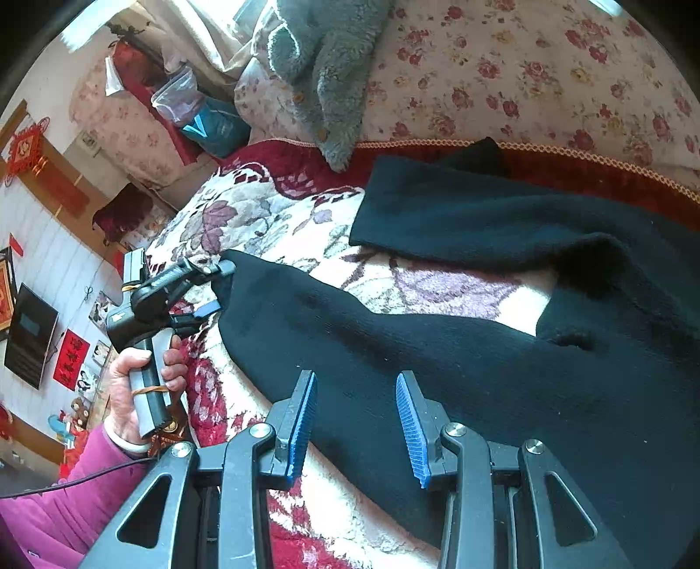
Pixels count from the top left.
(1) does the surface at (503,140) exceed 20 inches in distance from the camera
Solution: Nope.
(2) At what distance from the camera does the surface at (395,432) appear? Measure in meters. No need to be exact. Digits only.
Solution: 0.13
